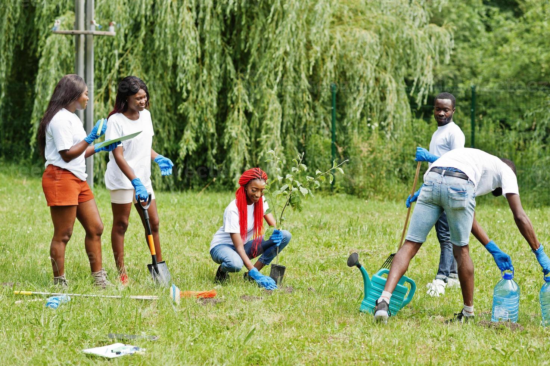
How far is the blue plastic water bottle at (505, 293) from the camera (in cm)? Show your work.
Edges: (508, 270), (503, 321)
True span ≈ 34.9 cm
Apparent span = √((508 - 503)² + (321 - 270)²) = 51 px
Focal length ≈ 1200 px
Depth = focal length · true span / apparent span = 1200 · 34.9 / 51 = 821.2 cm
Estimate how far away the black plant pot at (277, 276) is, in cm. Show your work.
Edges: (282, 265), (278, 286)
True span ≈ 18.1 cm
Apparent span = √((282 - 278)² + (286 - 265)²) = 21 px
Depth = focal length · true span / apparent span = 1200 · 18.1 / 21 = 1034.3 cm
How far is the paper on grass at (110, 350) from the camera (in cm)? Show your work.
Edges: (82, 350), (145, 349)
True span ≈ 36.2 cm
Apparent span = √((145 - 82)² + (350 - 349)²) = 63 px
Depth = focal length · true span / apparent span = 1200 · 36.2 / 63 = 689.5 cm
